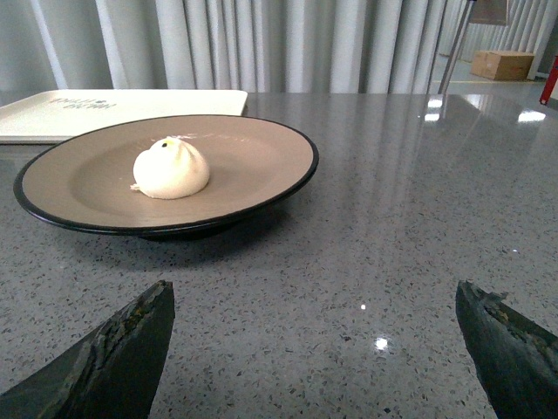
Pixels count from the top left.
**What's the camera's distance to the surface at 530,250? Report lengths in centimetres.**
25.2 cm

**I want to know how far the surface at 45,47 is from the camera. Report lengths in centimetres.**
67.4 cm

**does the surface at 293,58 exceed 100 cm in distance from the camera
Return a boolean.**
false

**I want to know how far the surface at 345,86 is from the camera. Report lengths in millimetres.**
703 mm

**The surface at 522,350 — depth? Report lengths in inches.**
3.0 in

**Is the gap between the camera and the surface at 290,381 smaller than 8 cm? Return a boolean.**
false

